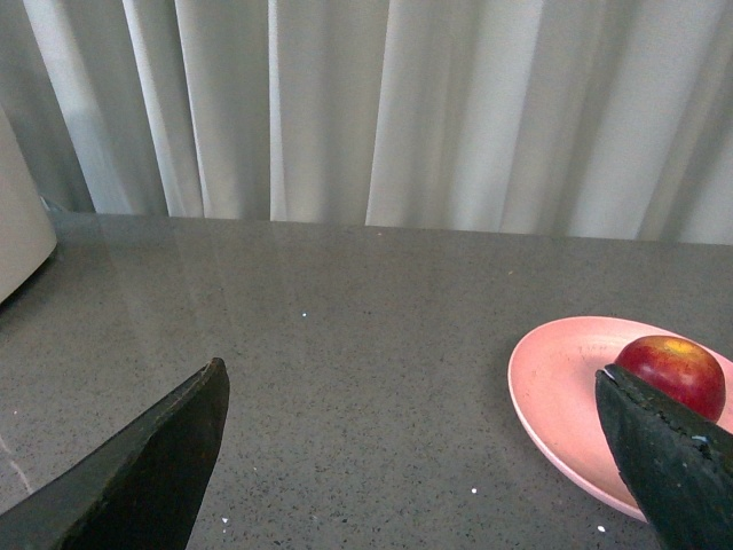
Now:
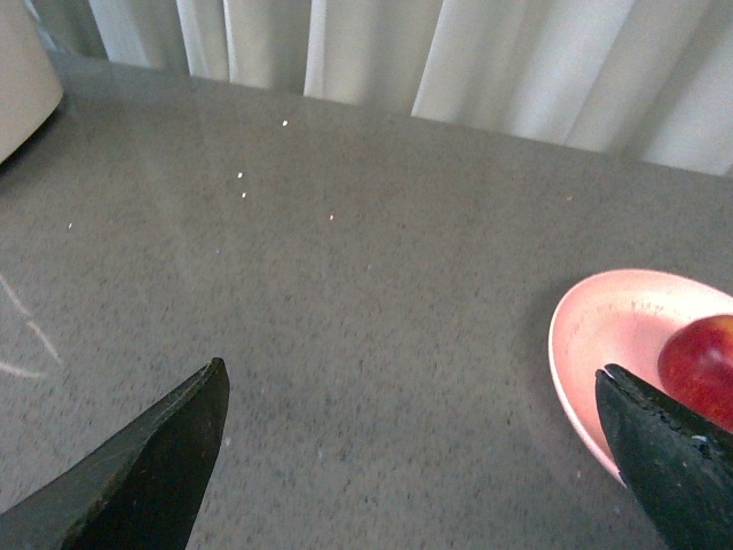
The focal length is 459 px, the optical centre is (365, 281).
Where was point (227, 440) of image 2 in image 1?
[224, 518]
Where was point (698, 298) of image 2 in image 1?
[634, 334]
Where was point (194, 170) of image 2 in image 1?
[177, 290]
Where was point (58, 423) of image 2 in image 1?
hidden
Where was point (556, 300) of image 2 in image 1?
[510, 353]
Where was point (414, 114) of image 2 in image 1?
[367, 223]
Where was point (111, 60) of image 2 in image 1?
[99, 212]
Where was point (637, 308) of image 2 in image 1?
[584, 351]
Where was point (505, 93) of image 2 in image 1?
[441, 197]
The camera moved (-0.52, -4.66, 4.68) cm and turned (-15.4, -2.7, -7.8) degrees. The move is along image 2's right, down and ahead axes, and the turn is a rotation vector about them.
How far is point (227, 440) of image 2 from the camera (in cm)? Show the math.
Match in image 1: (224, 518)
Lens distortion: small
Corrected for the turn = (224, 518) rotated by (15.4, 2.7, 7.8) degrees = (239, 359)
Shift in y = 359 - 440 = -81 px
Pixels from centre = 359 - 281 = 78 px
Depth = (focal length · move down - pixels from centre · move ahead) / shift = (459 · (-4.66) - 78 · 4.68) / (-81) = (-2138.94 - 365.04) / (-81) = -2503.98 / (-81) = 30.9 cm
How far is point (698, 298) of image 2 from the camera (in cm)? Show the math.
Match in image 1: (634, 334)
Lens distortion: small
Corrected for the turn = (634, 334) rotated by (15.4, 2.7, 7.8) degrees = (661, 249)
Shift in y = 249 - 298 = -49 px
Pixels from centre = 249 - 281 = -32 px
Depth = (focal length · move down - pixels from centre · move ahead) / shift = (459 · (-4.66) - (-32) · 4.68) / (-49) = (-2138.94 - (-149.76)) / (-49) = -1989.18 / (-49) = 40.6 cm
